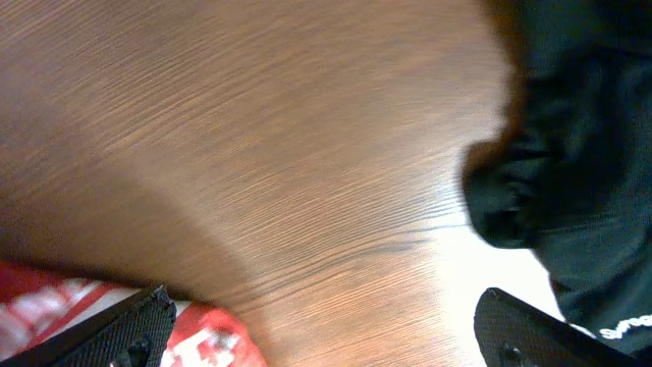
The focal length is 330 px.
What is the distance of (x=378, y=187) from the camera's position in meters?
0.263

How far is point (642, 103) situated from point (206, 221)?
0.315 metres

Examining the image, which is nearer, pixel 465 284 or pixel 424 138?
pixel 424 138

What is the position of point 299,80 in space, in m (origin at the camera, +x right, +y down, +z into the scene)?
(-0.018, -0.075, 0.241)

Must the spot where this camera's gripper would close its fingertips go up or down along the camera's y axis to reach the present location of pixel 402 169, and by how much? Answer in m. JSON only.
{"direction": "up", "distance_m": 0.045}

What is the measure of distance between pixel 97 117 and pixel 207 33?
11.0 centimetres

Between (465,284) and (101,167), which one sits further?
(465,284)

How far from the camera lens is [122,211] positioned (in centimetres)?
27.6

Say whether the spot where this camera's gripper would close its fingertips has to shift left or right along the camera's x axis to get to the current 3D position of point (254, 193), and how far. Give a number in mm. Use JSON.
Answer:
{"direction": "left", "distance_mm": 55}

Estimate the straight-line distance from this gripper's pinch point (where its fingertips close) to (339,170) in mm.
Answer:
172

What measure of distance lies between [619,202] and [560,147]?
4.9 cm

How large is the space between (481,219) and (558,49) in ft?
0.424

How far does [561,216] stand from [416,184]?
102 millimetres

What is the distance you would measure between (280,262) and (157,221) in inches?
4.31

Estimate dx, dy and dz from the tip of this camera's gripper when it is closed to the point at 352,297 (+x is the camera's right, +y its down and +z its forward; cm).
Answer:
(2.7, 6.7, 19.9)

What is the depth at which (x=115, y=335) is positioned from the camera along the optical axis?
0.231 feet

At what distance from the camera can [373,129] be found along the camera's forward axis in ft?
0.821

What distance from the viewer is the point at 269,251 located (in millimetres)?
283

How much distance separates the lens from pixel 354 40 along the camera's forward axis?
232mm

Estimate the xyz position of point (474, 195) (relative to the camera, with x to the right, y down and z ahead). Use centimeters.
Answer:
(11.8, 1.0, 25.6)

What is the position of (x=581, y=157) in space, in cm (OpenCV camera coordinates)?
(17.4, -1.7, 22.1)

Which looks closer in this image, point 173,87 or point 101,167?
point 173,87

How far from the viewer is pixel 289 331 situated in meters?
0.306

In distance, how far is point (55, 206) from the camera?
10.89 inches

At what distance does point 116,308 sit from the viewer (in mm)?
75
